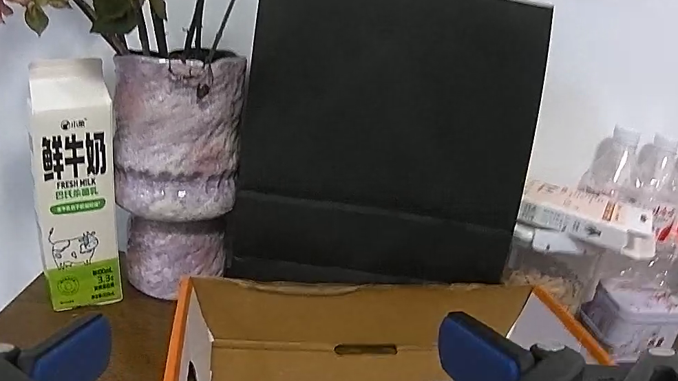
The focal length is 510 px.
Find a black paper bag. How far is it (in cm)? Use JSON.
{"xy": [390, 109], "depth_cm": 41.6}
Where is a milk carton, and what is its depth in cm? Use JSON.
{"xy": [69, 99], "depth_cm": 41.0}
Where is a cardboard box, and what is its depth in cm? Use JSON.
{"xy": [272, 369], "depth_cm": 41.0}
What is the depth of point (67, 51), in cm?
55.0
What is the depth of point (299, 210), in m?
0.451
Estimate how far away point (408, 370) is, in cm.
41.8
